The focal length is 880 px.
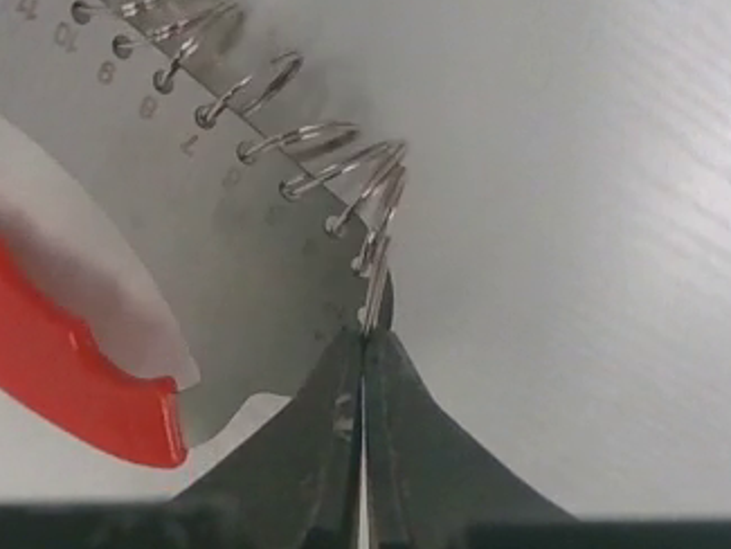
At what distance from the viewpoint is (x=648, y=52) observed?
0.162 meters

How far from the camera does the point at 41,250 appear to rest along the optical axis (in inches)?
7.69

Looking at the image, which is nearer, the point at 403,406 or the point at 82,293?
the point at 403,406

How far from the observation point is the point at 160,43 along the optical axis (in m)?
0.165

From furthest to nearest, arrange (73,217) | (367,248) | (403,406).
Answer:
(73,217), (367,248), (403,406)

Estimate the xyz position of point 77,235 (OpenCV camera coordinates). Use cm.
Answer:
(-6.4, -0.9, 19.4)

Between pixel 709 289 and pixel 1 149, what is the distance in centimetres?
15.2

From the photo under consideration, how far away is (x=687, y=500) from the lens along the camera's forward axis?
19.7cm

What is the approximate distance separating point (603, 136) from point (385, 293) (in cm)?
5.3

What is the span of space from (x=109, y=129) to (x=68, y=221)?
31 millimetres

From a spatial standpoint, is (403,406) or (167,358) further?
(167,358)

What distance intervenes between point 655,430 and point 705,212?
0.165 feet

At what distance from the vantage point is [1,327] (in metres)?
0.188

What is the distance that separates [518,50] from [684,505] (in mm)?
108

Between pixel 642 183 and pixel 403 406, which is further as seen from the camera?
pixel 642 183

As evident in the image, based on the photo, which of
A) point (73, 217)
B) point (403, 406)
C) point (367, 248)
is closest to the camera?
point (403, 406)

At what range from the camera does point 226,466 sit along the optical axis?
0.090 m

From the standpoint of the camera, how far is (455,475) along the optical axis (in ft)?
0.282

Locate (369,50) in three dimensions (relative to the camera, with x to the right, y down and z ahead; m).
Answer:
(0.001, -0.044, 0.170)

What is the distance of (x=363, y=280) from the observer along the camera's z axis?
171mm

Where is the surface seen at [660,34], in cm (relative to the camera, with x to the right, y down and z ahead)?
(5.5, -4.5, 16.1)

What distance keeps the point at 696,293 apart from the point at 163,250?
0.358 ft

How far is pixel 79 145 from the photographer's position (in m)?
0.174
